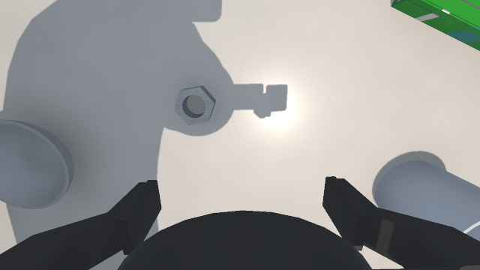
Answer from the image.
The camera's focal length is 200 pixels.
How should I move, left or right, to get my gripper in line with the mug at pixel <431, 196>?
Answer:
right
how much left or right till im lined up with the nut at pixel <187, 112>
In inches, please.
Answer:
left by 1.9 in
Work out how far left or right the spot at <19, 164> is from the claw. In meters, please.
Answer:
left by 0.230 m
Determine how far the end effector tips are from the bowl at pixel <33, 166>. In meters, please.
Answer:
approx. 0.246 m
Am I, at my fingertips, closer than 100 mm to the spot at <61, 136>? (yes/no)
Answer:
no
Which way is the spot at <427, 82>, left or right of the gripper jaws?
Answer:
right
